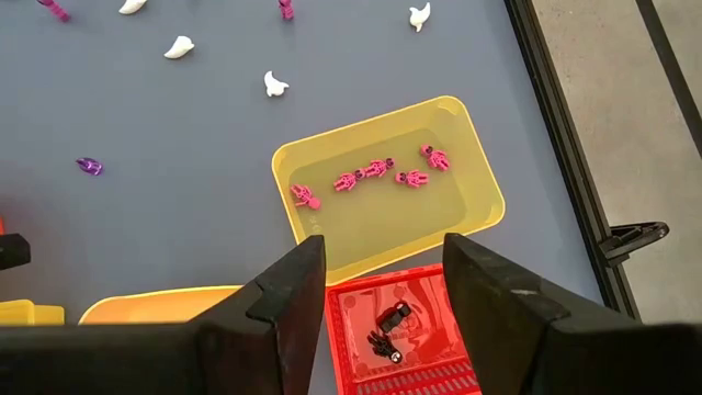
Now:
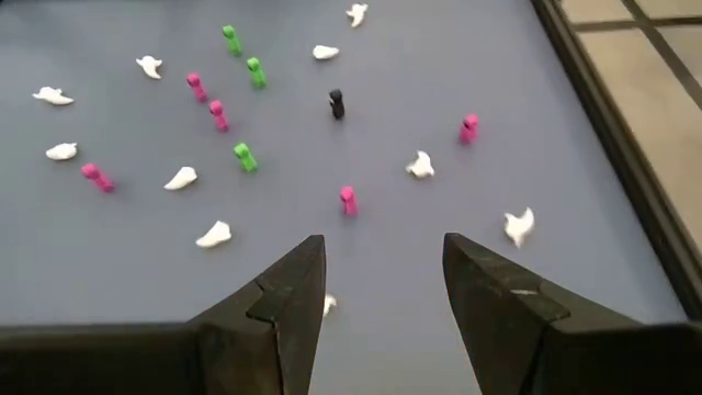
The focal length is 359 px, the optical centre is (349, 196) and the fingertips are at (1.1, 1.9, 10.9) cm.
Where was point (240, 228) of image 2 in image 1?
[200, 39]
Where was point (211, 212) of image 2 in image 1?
[170, 30]
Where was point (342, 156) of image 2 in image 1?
out of view
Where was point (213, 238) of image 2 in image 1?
[178, 48]
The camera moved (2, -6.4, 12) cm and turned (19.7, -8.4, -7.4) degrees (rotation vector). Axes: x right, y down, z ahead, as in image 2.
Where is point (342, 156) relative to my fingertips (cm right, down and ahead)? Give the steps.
Match in image 1: out of view, so can't triangulate
Depth ~ 35.8 cm
Right of the camera = (x - centre x) * depth / focal length = (342 - 349) * 35.8 / 359 = -0.7 cm
Down from the camera = (y - centre y) * depth / focal length = (156 - 196) * 35.8 / 359 = -4.0 cm
Offset = (right, down, depth) - fingertips = (-0.7, -4.0, 35.8) - (1.1, 1.9, 10.9) = (-1.8, -5.9, 24.9) cm
Between the fingers? no
